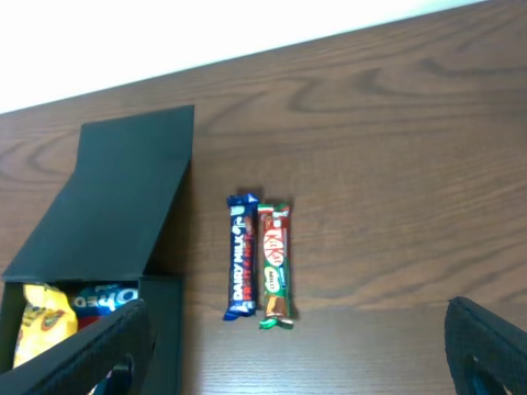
Operator: whats the distance to the dark blue packet at pixel (244,202) from the gripper fingers
a. 60.0 centimeters
b. 105.9 centimeters
c. 34.0 centimeters
Robot: c. 34.0 centimeters
Operator: How far forward along the gripper's axis does the lid sit relative to the gripper's fingertips?
a. 13.6 centimeters
b. 6.4 centimeters
c. 28.9 centimeters
Robot: c. 28.9 centimeters
Operator: Estimate how far the lid sits to the left or right of the gripper tips.
a. 24.5 centimeters to the left
b. 24.5 centimeters to the right
Robot: a. 24.5 centimeters to the left
